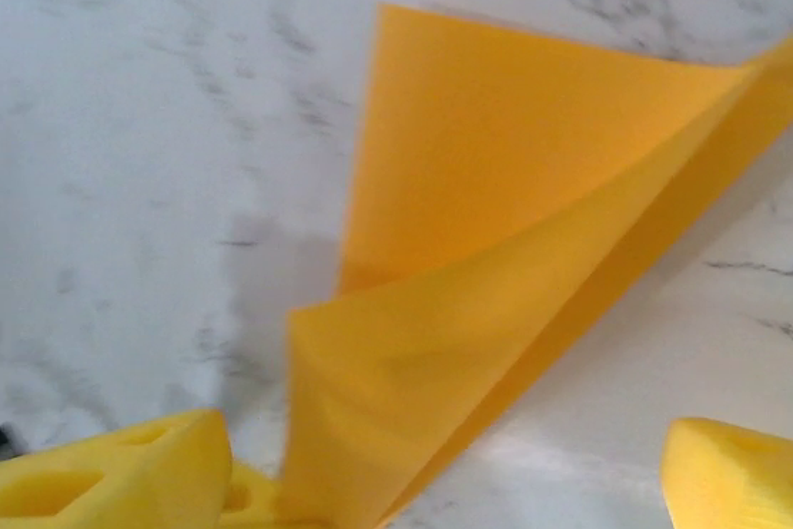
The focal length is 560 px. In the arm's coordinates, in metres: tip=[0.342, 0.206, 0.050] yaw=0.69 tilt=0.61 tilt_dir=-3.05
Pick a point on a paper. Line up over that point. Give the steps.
Paper: pixel (531, 206)
Where the gripper would land: (526, 377)
Gap right in the image ≈ -0.001 m
Gap up in the image ≈ 0.037 m
Image right, in the arm's axes = (cos(yaw), sin(yaw)) = (cos(0.69), sin(0.69)) = (0.771, 0.637)
Image up, in the arm's axes = (-sin(yaw), cos(yaw)) = (-0.637, 0.771)
Move = gap right × image right + gap up × image up = -0.001 × (0.771, 0.637) + 0.037 × (-0.637, 0.771) = (-0.024, 0.028) m
Goal = tip + move = (0.342, 0.206) + (-0.024, 0.028) = (0.318, 0.234) m
Length of the move = √((-0.024)² + 0.028²) = 0.037 m
Already lined up (within 0.02 m)? 0.037 ≥ 0.02, so no
